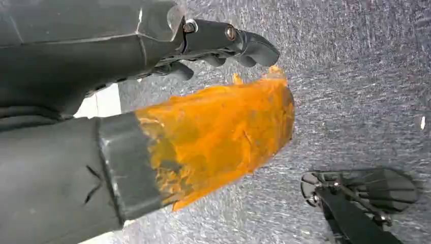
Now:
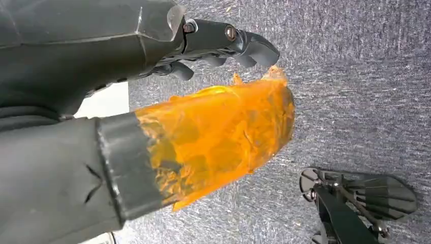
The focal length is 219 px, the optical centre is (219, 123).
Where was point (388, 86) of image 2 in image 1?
[367, 82]
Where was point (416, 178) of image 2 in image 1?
[411, 166]
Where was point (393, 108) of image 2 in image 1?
[376, 102]
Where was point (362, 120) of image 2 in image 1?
[349, 117]
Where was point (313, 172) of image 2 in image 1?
[312, 176]
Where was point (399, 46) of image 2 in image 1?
[370, 44]
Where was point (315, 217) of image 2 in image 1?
[323, 222]
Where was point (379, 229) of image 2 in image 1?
[383, 218]
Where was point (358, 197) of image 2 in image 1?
[360, 194]
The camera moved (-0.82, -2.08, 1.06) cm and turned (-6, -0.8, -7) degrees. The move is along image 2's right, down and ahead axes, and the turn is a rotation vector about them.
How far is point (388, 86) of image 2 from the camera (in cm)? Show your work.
Match in image 1: (367, 82)
Lens distortion: small
Corrected for the turn = (367, 82) rotated by (6, 0.8, 7) degrees = (380, 77)
Disparity in y = 77 - 86 = -9 px, too small to triangulate
Depth by eye: about 46.4 cm
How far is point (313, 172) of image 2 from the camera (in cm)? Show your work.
Match in image 1: (312, 176)
Lens distortion: small
Corrected for the turn = (312, 176) rotated by (6, 0.8, 7) degrees = (308, 163)
Disparity in y = 163 - 172 = -9 px, too small to triangulate
Depth by eye: about 58.0 cm
